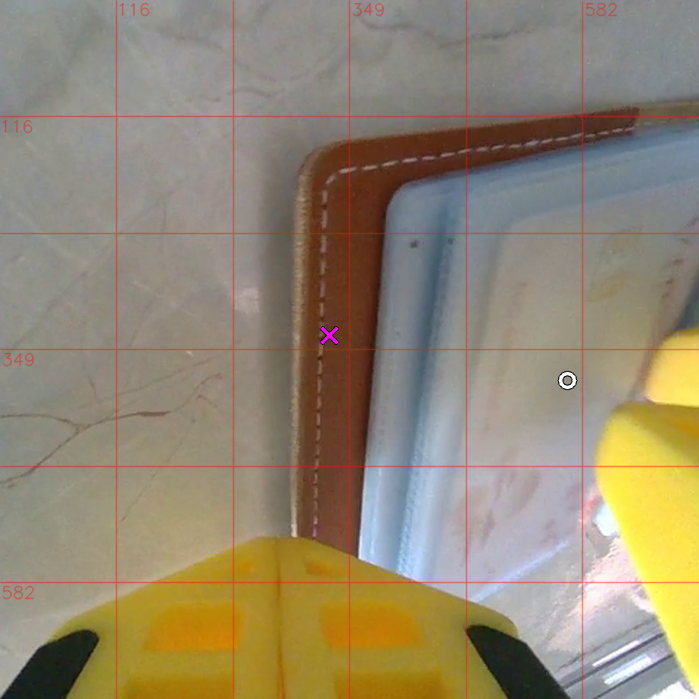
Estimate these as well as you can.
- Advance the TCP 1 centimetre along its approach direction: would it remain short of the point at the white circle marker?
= yep
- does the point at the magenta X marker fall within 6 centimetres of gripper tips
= yep
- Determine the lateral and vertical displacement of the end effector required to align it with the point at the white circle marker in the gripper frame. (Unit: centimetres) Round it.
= right by 5, up by 2
